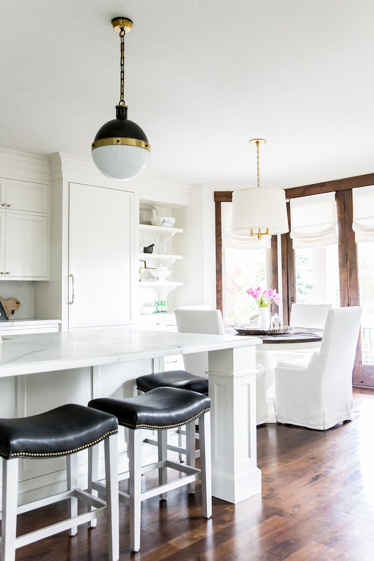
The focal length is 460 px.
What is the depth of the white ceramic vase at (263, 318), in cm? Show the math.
Endpoints: (263, 307), (265, 329)
Actual size ≈ 20.4 cm
Apparent size = √((265 − 263)² + (329 − 307)²) = 22 px
Depth = focal length × actual size ÷ apparent size = 460 × 20.4 ÷ 22 = 426.5 cm
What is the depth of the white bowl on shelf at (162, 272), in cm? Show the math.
Endpoints: (151, 268), (164, 280)
Actual size ≈ 21.1 cm
Apparent size = √((164 − 151)² + (280 − 268)²) = 18 px
Depth = focal length × actual size ÷ apparent size = 460 × 21.1 ÷ 18 = 539.2 cm
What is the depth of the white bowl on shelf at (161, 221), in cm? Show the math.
Endpoints: (151, 221), (175, 222)
Actual size ≈ 30.3 cm
Apparent size = √((175 − 151)² + (222 − 221)²) = 24 px
Depth = focal length × actual size ÷ apparent size = 460 × 30.3 ÷ 24 = 580.8 cm
